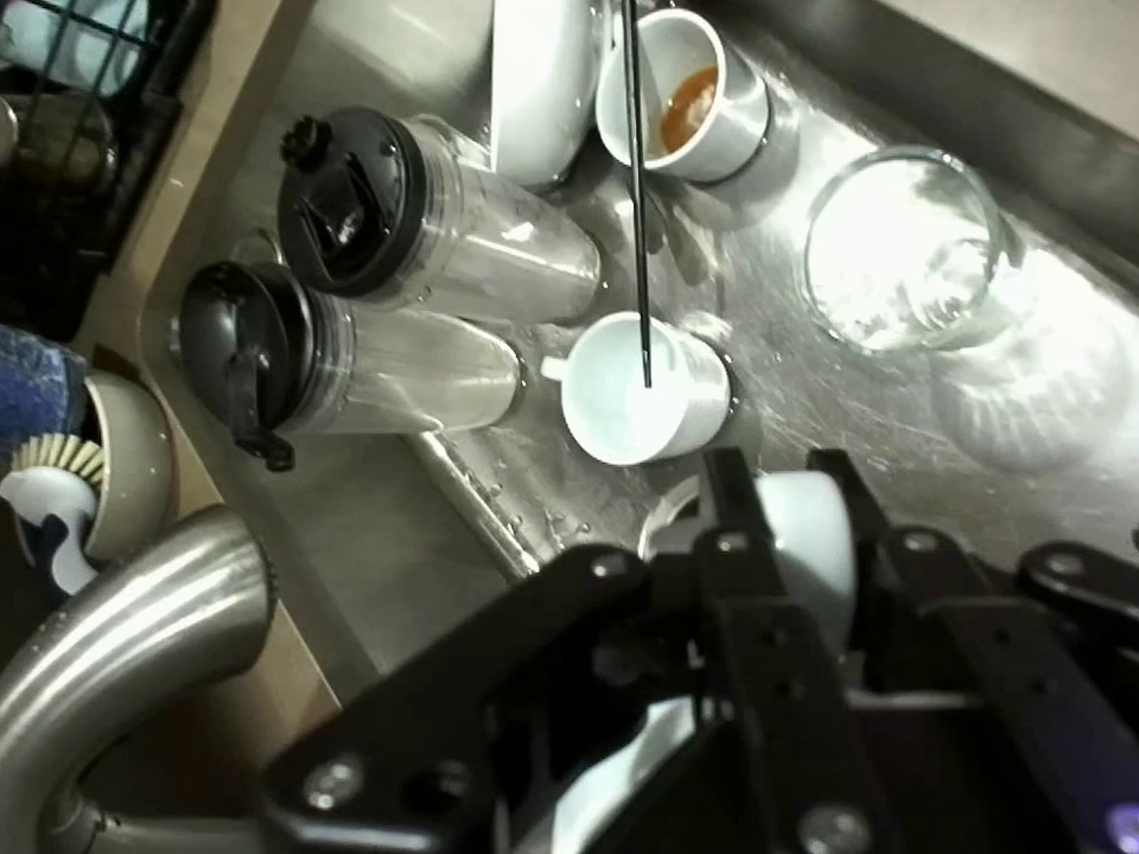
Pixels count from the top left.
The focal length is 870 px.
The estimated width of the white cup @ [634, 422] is 9.9 cm.
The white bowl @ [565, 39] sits 47.8 cm from the camera.
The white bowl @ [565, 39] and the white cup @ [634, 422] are 21.9 cm apart.
